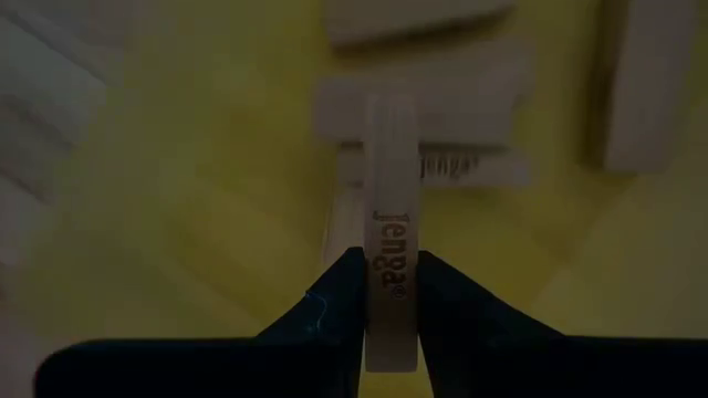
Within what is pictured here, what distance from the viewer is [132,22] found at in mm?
169

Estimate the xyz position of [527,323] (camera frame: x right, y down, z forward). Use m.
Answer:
(0.030, 0.022, 0.063)

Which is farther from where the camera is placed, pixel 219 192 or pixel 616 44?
pixel 219 192

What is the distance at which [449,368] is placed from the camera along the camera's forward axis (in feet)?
0.246

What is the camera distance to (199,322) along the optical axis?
18.6 cm

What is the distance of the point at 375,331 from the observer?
0.099 m

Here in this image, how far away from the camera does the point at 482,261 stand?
0.556ft

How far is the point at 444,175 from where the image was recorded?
0.458 feet

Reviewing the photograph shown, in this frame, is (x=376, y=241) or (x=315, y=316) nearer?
(x=315, y=316)

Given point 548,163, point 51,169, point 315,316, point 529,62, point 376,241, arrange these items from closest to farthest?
point 315,316 < point 376,241 < point 529,62 < point 548,163 < point 51,169

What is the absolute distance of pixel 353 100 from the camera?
13.6 cm

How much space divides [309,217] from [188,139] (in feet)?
0.229

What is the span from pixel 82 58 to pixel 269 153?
0.339ft

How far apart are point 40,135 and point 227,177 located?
10.0 cm

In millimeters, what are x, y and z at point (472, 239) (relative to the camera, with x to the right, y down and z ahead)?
(54, 18, 168)

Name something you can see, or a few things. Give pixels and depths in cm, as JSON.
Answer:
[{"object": "wooden Jenga block", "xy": [389, 275], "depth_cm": 9.8}]

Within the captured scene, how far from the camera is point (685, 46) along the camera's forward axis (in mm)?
137

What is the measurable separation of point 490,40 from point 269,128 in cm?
10.7
